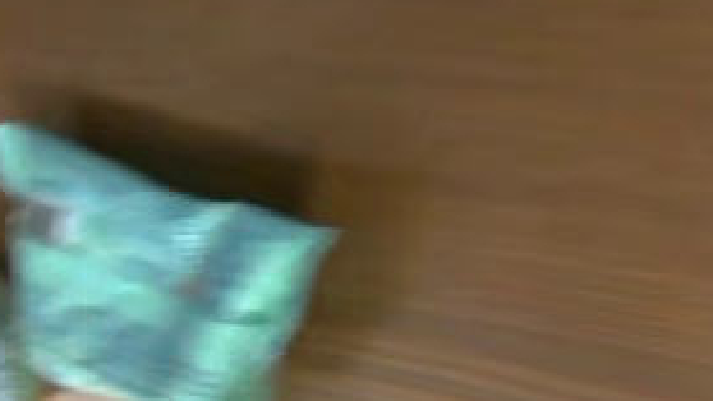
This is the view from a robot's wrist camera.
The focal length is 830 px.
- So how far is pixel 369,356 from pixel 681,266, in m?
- 0.099 m.
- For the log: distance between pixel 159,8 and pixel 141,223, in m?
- 0.064 m.
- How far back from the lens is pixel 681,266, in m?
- 0.194 m.
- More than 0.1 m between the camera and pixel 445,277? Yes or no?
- Yes.
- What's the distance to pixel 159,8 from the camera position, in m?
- 0.258 m.
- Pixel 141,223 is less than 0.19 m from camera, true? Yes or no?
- No.
